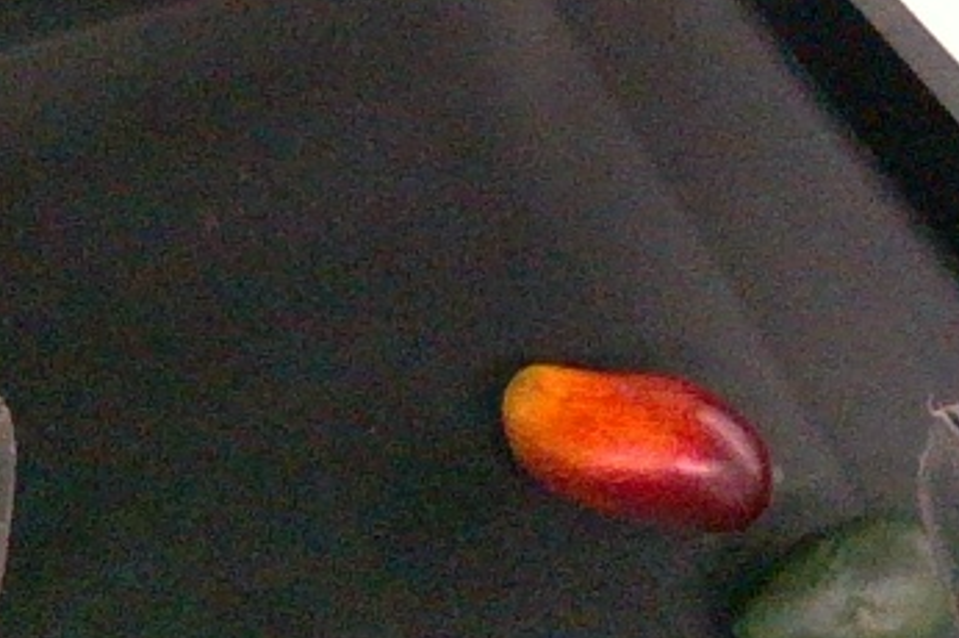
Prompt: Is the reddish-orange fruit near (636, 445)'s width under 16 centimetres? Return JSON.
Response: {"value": true}

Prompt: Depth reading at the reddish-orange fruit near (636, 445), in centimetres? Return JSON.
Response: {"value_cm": 48.7}

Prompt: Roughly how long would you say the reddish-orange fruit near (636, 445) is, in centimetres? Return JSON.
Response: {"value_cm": 11.8}

